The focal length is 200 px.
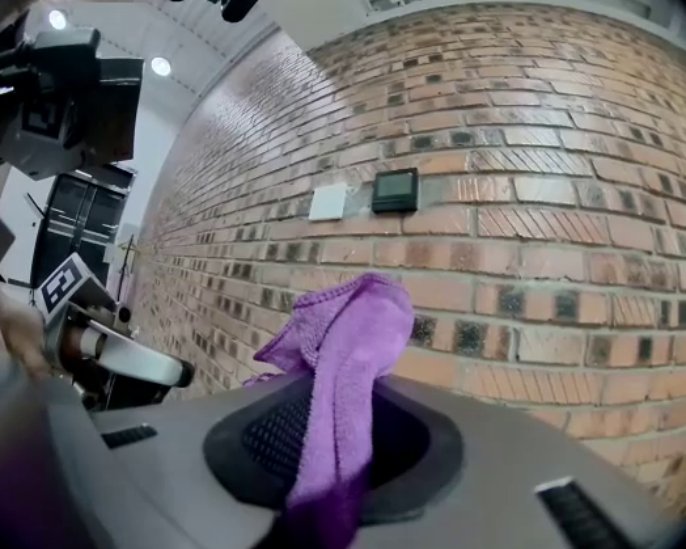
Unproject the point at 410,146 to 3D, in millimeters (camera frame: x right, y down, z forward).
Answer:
(144, -271, 365)

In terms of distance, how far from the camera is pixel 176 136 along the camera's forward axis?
10.731 feet

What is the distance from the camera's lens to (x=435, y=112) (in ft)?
1.136

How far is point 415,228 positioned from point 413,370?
23.9 centimetres

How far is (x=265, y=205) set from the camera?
0.580 meters

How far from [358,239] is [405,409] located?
1.132ft

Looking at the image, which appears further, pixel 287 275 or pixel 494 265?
pixel 287 275

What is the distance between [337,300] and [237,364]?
587 millimetres

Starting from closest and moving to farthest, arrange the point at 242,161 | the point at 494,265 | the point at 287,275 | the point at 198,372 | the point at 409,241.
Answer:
the point at 494,265, the point at 409,241, the point at 287,275, the point at 198,372, the point at 242,161

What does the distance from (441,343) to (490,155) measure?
34.5 cm

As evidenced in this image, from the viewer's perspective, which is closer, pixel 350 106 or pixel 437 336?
pixel 437 336

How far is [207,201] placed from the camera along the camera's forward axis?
2.871 ft

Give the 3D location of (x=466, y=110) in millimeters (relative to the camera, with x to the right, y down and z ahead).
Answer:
(267, -348, 311)

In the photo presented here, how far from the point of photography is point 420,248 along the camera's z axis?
12.77 inches

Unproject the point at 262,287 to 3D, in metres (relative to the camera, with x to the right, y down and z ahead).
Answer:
(-0.219, 0.036, 0.513)

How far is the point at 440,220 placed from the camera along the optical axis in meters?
0.315

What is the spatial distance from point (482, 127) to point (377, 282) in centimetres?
43.2

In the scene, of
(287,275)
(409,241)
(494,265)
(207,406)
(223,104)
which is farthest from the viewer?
(223,104)

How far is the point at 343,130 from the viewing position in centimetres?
47.1

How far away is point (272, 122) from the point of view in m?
0.689

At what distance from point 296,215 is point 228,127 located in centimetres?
116.1

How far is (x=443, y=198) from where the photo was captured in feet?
1.041

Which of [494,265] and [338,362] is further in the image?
[494,265]
